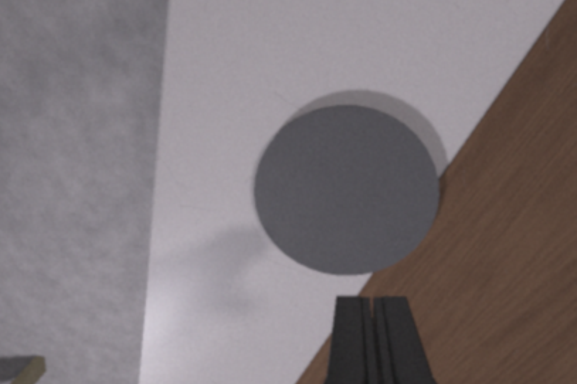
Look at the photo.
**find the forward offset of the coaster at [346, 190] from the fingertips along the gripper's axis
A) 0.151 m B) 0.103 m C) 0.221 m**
B)

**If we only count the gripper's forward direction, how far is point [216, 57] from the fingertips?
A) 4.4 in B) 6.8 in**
A)

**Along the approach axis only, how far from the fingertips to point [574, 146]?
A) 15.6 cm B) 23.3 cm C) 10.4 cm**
C)

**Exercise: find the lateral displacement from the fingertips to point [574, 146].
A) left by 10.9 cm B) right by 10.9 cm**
B)

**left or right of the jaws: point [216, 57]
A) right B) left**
B)

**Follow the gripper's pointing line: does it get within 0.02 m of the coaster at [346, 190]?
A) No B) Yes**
B)

